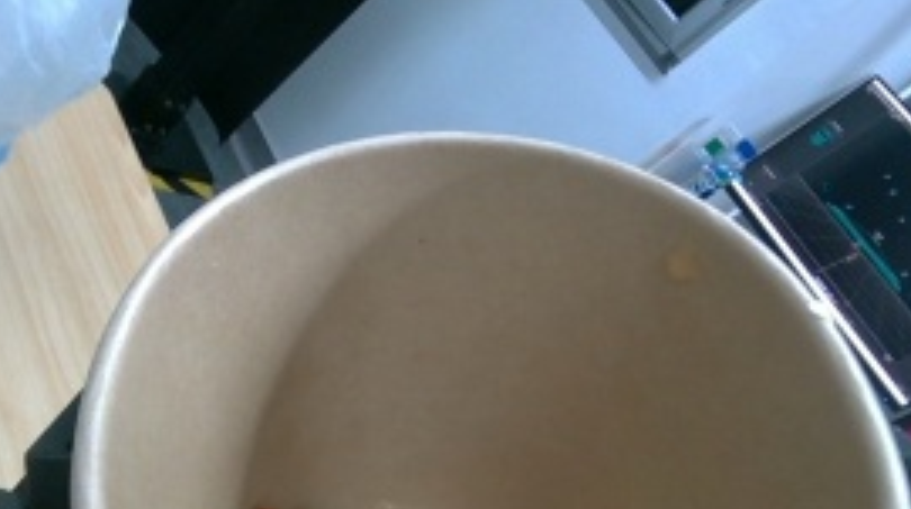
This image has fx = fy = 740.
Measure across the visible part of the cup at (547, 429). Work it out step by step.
Physical size ≈ 7.5 cm
Endpoints: (79, 429), (889, 429)
Size in pixels = 889 - 79 = 810 px
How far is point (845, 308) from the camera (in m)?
1.529
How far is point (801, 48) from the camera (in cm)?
124.5
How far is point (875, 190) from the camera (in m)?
1.520
